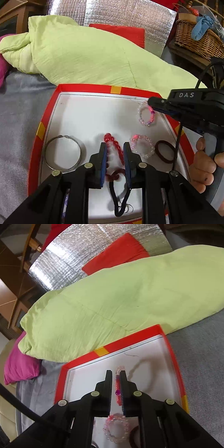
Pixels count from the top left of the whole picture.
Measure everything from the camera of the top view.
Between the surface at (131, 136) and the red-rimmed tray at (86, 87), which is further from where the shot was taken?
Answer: The red-rimmed tray at (86, 87), by depth.
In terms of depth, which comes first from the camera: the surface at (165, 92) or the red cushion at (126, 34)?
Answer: It looks like the surface at (165, 92) is nearer.
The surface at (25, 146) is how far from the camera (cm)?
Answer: I'd say 12.9 centimetres.
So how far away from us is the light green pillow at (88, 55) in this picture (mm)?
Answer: Roughly 219 millimetres from the viewpoint.
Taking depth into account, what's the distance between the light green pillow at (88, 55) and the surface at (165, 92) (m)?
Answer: I get 0.239 metres.
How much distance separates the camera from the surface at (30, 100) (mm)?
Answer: Roughly 215 millimetres.
